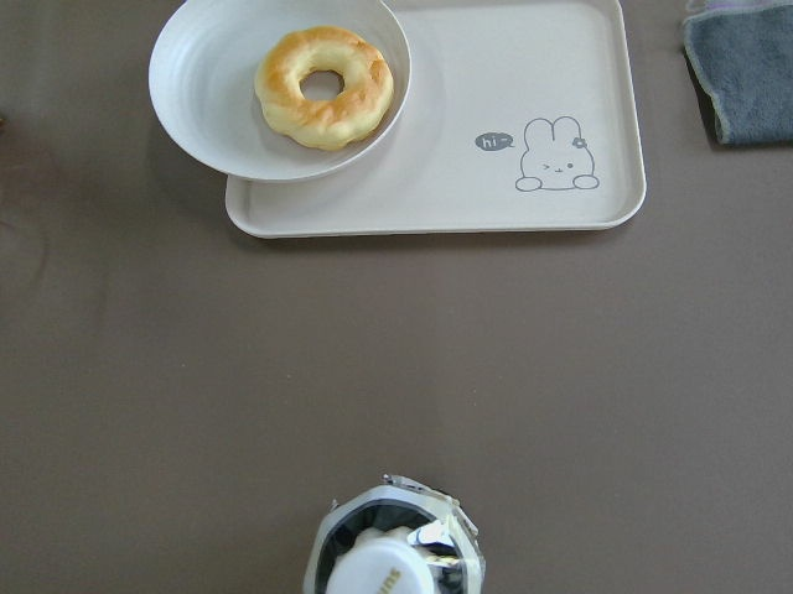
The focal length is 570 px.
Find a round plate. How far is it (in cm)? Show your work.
Location: (198, 113)
Endpoints: (150, 90), (407, 90)
Span in pixels = 407 - 150 = 257 px
Actual span ≈ 19.2 cm
Distance from the camera = focal length · actual span / span in pixels = 570 · 19.2 / 257 = 42.6 cm
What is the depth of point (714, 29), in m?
0.441
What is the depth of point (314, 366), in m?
0.397
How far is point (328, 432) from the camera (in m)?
0.382
